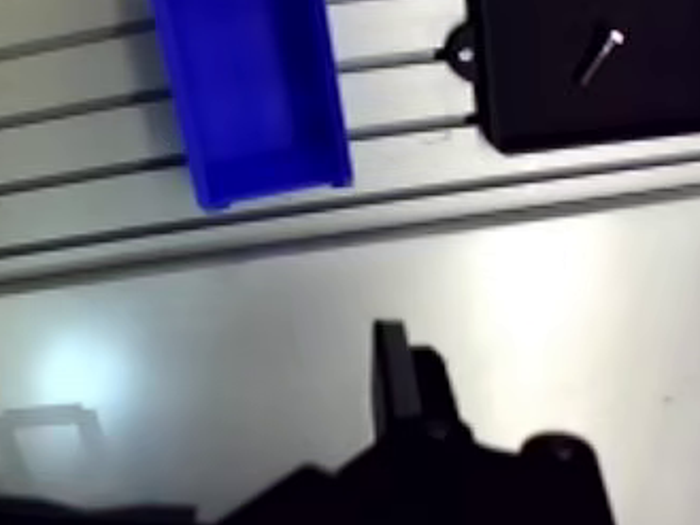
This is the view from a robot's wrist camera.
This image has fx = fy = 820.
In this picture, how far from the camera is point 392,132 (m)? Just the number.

0.589

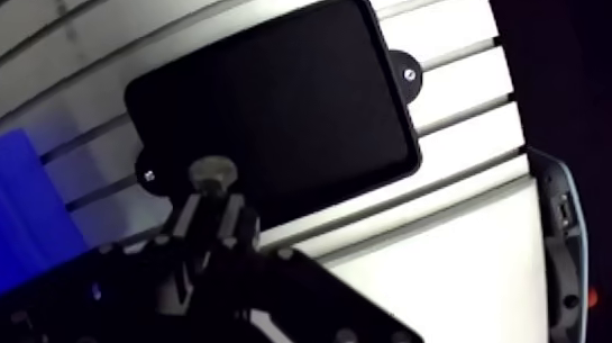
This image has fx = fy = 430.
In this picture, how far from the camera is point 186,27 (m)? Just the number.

0.314

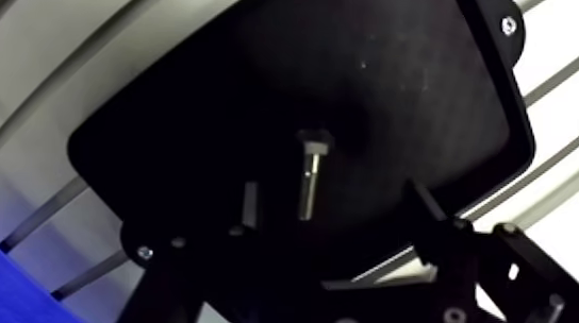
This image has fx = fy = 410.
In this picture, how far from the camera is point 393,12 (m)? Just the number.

0.170

